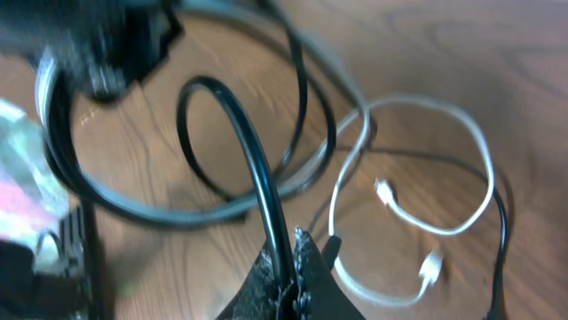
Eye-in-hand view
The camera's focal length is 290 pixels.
the depth at the point at <415, 38>?
Answer:
42.4 cm
Estimate the distance from the camera to the point at <442, 84>.
Answer:
36.5 cm
Camera distance of the point at <186, 277>?
Answer:
38.5 cm
What's the z-distance of the point at <420, 156> from the camera?
Answer:
33.0 cm
Report the point-to-point distance between the point at <415, 38> and the point at <186, 277>.
Answer:
47.1 cm
